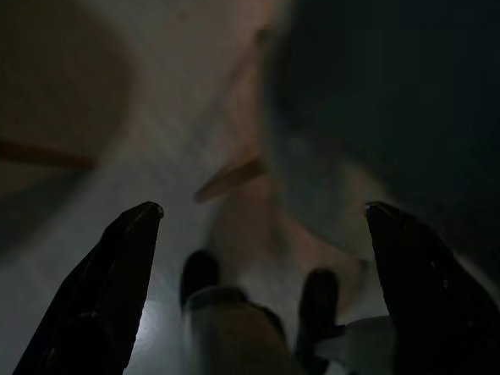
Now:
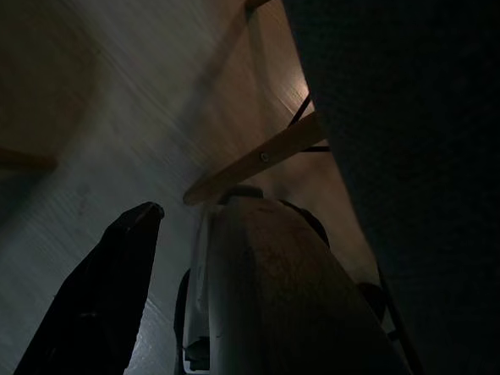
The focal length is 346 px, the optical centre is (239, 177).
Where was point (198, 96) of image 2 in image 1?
[211, 113]
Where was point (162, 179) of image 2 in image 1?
[178, 180]
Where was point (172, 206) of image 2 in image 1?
[185, 203]
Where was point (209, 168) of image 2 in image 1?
[217, 172]
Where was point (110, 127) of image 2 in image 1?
[139, 136]
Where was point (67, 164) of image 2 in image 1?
[104, 164]
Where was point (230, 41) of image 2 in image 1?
[240, 68]
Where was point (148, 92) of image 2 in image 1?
[170, 109]
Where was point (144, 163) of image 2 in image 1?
[164, 166]
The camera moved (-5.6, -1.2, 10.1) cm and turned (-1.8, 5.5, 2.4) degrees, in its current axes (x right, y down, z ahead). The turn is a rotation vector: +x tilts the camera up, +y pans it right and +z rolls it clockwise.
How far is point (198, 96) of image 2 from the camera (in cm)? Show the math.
Match in image 1: (211, 113)
Lens distortion: small
Without the rotation = (211, 113) rotated by (1.8, -5.5, -2.4) degrees = (174, 103)
Shift in x = 174 − 198 = -24 px
Pixels from centre = 174 − 239 = -65 px
Depth = (focal length × move right − pixels from centre × move ahead) ÷ shift = (346 × (-5.6) − (-65) × 10.1) ÷ (-24) = (-1937.6 − (-656.5)) ÷ (-24) = -1281.1 ÷ (-24) = 53.4 cm
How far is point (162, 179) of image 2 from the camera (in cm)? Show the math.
Match in image 1: (178, 180)
Lens distortion: small
Without the rotation = (178, 180) rotated by (1.8, -5.5, -2.4) degrees = (143, 172)
Shift in x = 143 − 162 = -19 px
Pixels from centre = 143 − 239 = -96 px
Depth = (focal length × move right − pixels from centre × move ahead) ÷ shift = (346 × (-5.6) − (-96) × 10.1) ÷ (-19) = (-1937.6 − (-969.6)) ÷ (-19) = -968 ÷ (-19) = 50.9 cm
